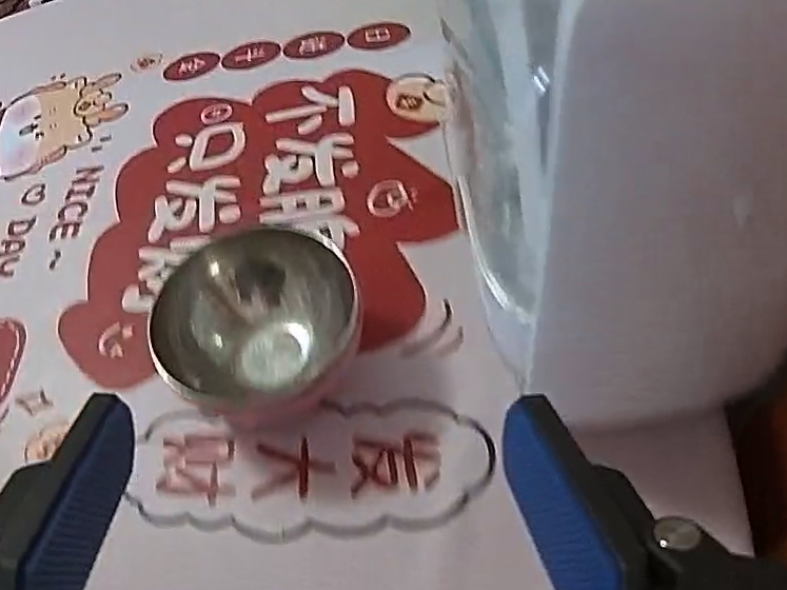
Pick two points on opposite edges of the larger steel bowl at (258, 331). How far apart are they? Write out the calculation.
True size ≈ 12.1 cm
Edges: (148, 338), (359, 300)
Apparent size = √((359 − 148)² + (338 − 300)²) = 214 px
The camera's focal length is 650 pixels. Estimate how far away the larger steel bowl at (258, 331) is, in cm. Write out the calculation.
Distance = focal length × true size ÷ apparent size = 650 × 12.1 ÷ 214 = 36.8 cm
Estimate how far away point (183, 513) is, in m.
0.342
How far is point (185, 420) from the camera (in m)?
0.384
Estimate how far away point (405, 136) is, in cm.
52.0
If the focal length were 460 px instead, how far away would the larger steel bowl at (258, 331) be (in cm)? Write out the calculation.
Distance = focal length × true size ÷ apparent size = 460 × 12.1 ÷ 214 = 26.0 cm
